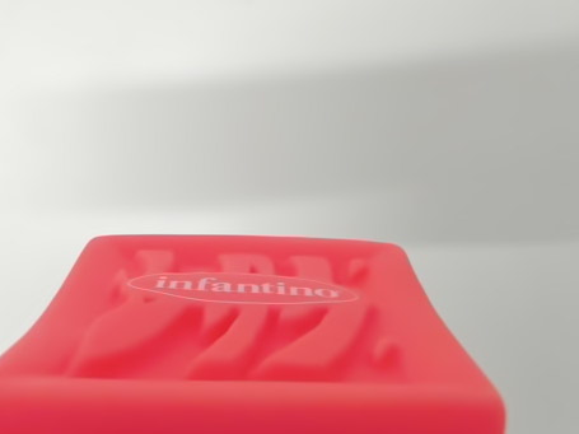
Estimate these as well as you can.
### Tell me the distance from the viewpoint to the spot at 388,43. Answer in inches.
8.8 inches

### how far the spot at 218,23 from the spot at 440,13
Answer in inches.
2.9 inches

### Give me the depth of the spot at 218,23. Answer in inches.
8.6 inches

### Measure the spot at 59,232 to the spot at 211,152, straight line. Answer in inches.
2.5 inches

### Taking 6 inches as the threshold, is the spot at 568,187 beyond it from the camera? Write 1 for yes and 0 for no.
1

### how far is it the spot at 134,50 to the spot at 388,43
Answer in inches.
3.4 inches

